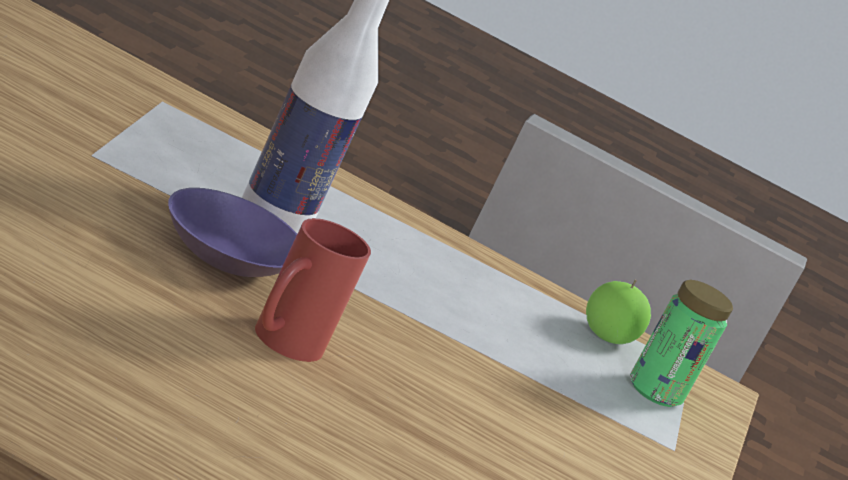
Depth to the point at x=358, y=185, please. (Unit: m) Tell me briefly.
Somewhere near 2.19 m.
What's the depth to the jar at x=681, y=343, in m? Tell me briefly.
The camera is 1.97 m from the jar at x=681, y=343.
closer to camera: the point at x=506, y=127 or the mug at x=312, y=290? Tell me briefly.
The mug at x=312, y=290 is nearer.
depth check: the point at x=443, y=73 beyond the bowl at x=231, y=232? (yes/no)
yes
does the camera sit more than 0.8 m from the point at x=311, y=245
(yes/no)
yes
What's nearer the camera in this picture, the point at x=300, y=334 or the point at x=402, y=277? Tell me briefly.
Should be the point at x=300, y=334.
